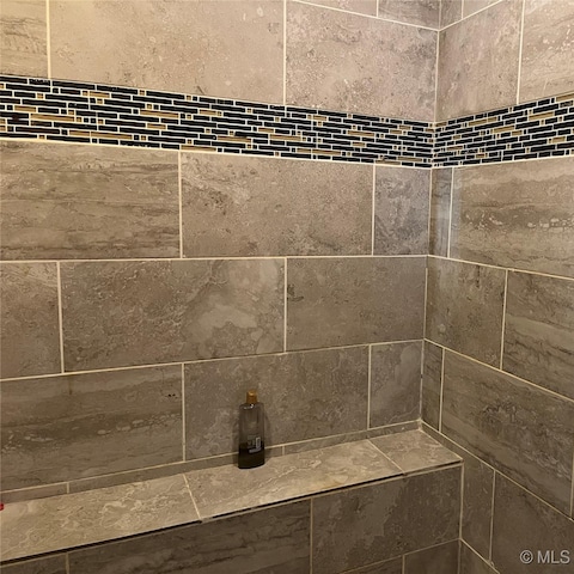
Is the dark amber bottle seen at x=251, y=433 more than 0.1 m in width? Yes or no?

no

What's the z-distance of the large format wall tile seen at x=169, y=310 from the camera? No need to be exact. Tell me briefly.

About 2.0 m.

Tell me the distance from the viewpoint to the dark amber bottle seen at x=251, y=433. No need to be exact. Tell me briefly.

Around 2.2 m.

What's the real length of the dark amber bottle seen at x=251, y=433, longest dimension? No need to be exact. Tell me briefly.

I'd put the dark amber bottle seen at x=251, y=433 at 0.2 m.

